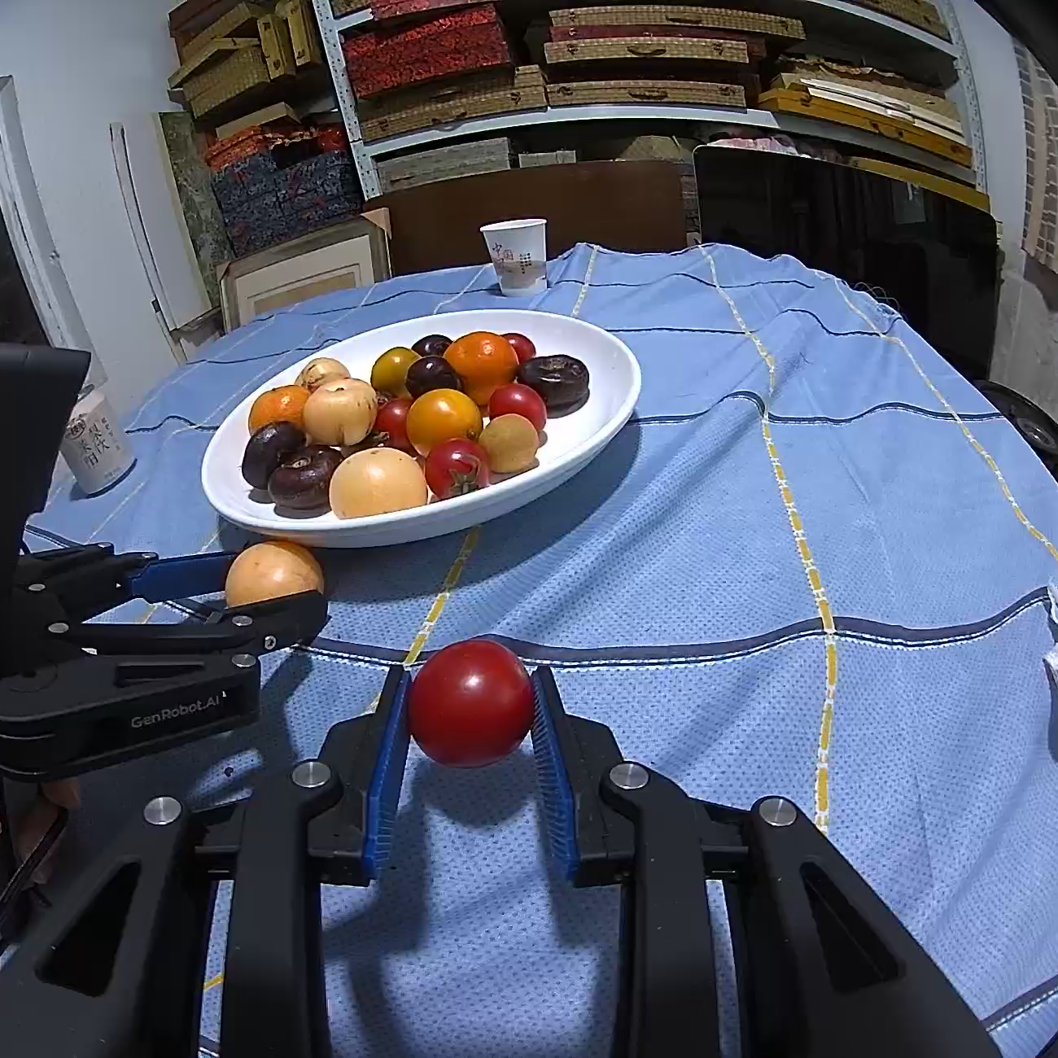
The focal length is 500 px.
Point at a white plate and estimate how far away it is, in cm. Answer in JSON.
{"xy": [448, 516], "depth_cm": 18.7}
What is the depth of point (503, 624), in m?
0.18
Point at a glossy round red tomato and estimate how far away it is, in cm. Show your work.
Location: (511, 398)
Edge pixels: (491, 396), (545, 411)
Size in pixels = sqrt((545 - 491)^2 + (411 - 396)^2) = 56 px
Physical size: about 2.8 cm
Depth = focal length * physical size / size in pixels = 500 * 2.8 / 56 = 25.0 cm
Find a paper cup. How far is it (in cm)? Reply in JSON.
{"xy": [516, 244], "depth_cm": 45.8}
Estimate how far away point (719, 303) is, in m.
0.41
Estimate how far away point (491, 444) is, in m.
0.22
